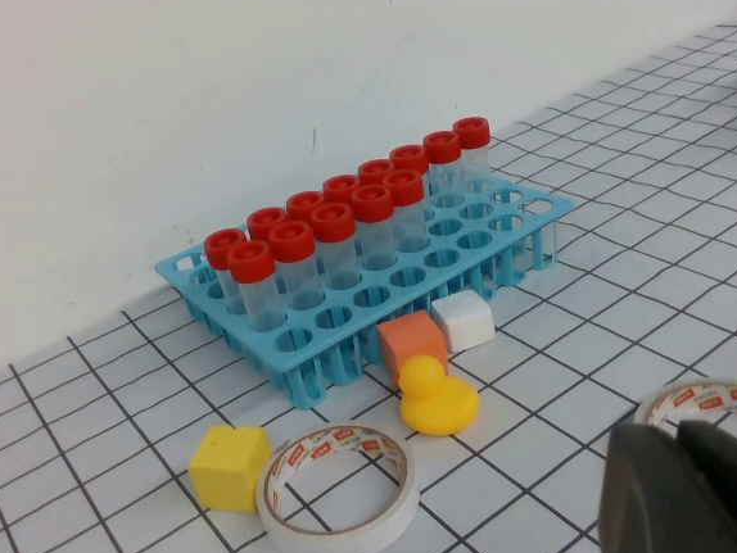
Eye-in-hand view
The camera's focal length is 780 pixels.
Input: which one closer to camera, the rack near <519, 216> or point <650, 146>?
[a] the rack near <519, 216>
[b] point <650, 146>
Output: a
